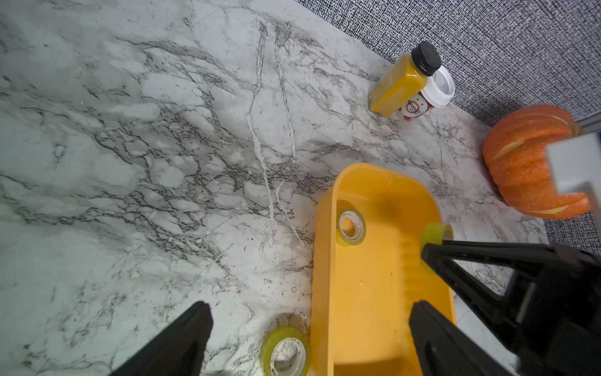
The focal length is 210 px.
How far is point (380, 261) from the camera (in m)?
0.279
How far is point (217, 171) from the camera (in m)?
0.226
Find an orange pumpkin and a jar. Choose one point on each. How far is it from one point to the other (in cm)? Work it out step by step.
Orange pumpkin: pixel (537, 126), depth: about 37.6 cm
Jar: pixel (437, 93), depth: about 31.6 cm
Difference in the image plane: about 21.9 cm
Depth difference = 37.6 - 31.6 = 6.0 cm
Total distance = sqrt(difference in the image plane^2 + depth difference^2) = sqrt(21.9^2 + 6.0^2) = 22.7 cm
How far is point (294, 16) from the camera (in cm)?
33.5
